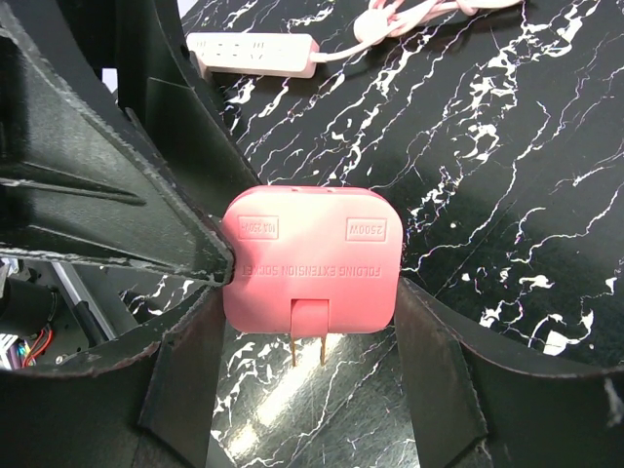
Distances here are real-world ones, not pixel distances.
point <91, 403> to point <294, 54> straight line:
46.0 cm
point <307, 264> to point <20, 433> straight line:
9.4 cm
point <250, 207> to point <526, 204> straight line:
28.3 cm
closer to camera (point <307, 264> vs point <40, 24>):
point <40, 24>
